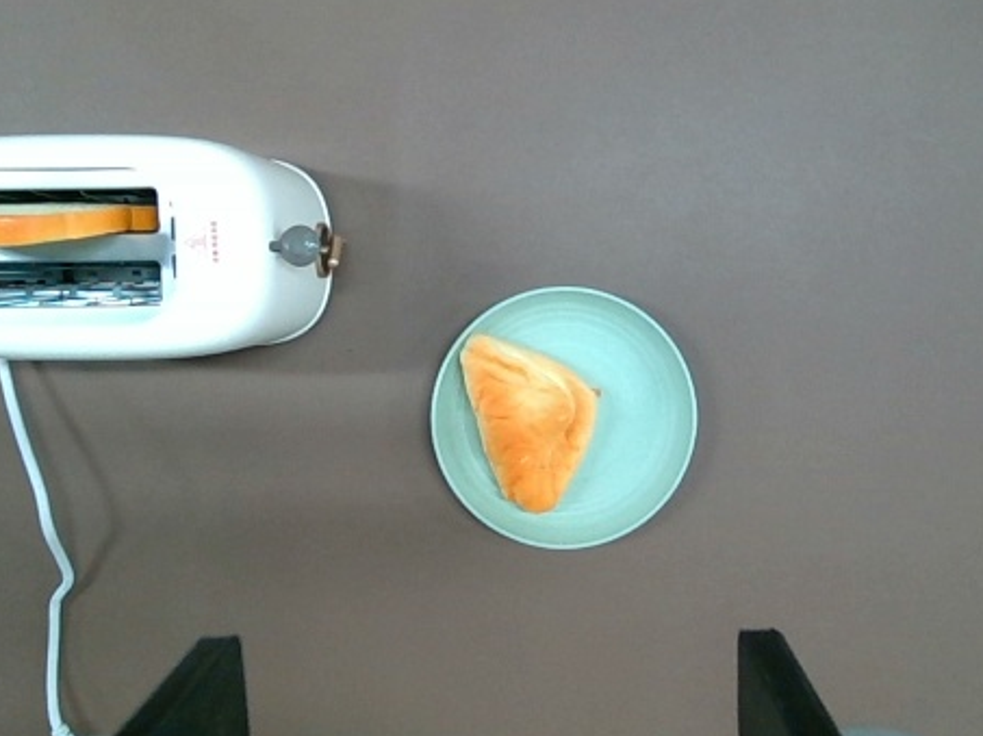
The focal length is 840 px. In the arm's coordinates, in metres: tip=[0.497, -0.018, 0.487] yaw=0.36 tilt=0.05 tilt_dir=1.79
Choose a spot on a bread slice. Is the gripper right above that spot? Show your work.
Bread slice: pixel (534, 411)
Going straight down, the gripper lands at: (539, 358)
Gap right in the picture ≈ -0.004 m
Gap up in the picture ≈ -0.036 m
Picture right, in the arm's axes = (cos(yaw), sin(yaw)) = (cos(0.36), sin(0.36)) = (0.936, 0.352)
Picture up, in the arm's axes = (-sin(yaw), cos(yaw)) = (-0.352, 0.936)
Move = gap right * picture right + gap up * picture up = -0.004 * (0.936, 0.352) + (-0.036) * (-0.352, 0.936) = (0.009, -0.035) m
Goal = tip + move = (0.497, -0.018) + (0.009, -0.035) = (0.506, -0.053) m
Distance to move = sqrt(0.009^2 + (-0.035)^2) = 0.036 m
Lined up (within 0.02 m)? 0.036 >= 0.02, so no
